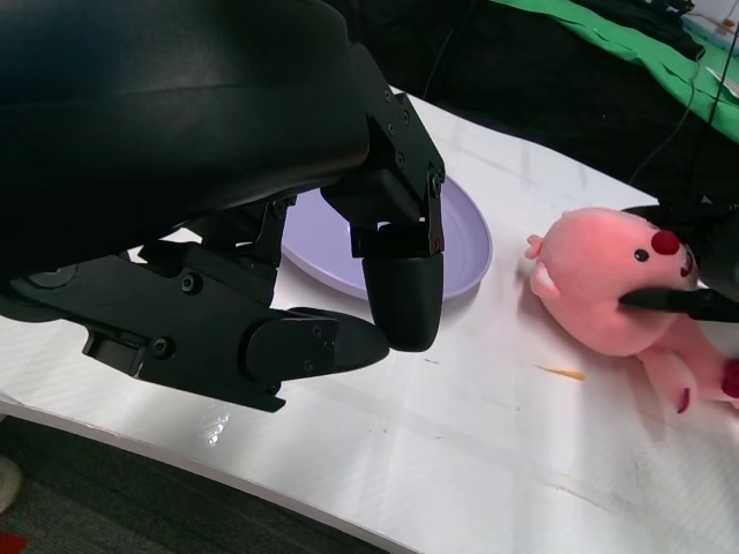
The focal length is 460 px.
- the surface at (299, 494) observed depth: 22.3cm
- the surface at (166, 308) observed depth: 8.7cm
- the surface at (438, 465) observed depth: 25.9cm
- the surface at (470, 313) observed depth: 35.4cm
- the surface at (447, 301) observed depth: 35.3cm
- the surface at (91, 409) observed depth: 21.6cm
